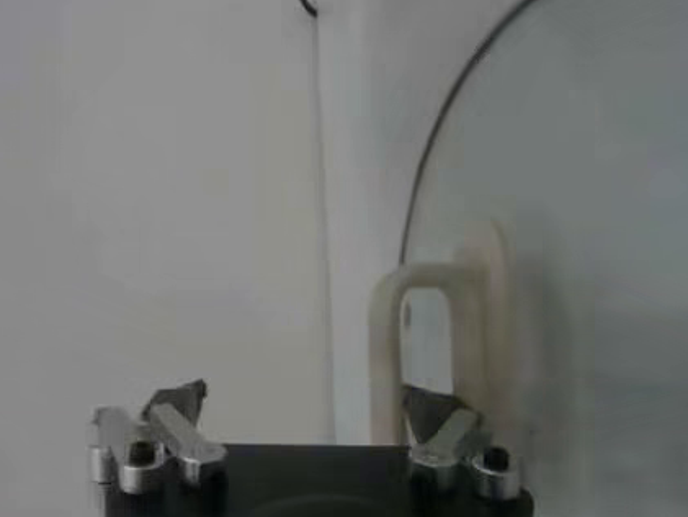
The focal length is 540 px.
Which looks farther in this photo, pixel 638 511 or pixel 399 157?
pixel 399 157

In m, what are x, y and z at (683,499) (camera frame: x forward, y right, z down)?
(0.163, 0.096, 0.069)

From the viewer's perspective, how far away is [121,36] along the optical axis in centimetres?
51.3

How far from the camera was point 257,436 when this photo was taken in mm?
493

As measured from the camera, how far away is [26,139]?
1.572 ft

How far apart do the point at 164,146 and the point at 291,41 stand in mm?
170

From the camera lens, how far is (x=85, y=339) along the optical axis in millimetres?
469

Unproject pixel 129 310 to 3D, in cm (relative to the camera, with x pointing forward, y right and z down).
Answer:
(48.1, -20.0, 4.8)

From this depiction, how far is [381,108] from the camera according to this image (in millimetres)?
375

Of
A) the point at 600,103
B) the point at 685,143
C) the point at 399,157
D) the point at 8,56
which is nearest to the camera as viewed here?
the point at 685,143

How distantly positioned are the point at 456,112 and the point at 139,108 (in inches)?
13.90

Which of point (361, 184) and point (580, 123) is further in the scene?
point (361, 184)

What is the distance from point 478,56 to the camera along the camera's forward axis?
255 millimetres

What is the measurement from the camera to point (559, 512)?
0.211m

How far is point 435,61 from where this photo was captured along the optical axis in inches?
11.64

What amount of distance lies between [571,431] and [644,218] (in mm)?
82

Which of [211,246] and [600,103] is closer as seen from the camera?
[600,103]

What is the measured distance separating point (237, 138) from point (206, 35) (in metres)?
0.112

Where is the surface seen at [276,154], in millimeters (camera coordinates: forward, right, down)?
(532, -68, -103)

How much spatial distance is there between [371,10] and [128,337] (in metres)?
0.343

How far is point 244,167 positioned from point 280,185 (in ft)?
0.130

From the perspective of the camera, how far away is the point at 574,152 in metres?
0.199

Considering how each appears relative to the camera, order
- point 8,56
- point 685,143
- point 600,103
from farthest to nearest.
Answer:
point 8,56 > point 600,103 > point 685,143
